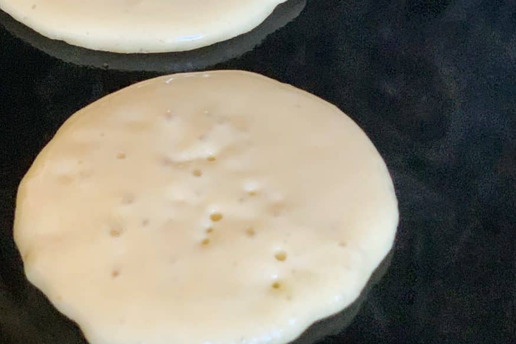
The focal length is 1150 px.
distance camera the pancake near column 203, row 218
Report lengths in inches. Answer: Approx. 13.3 in
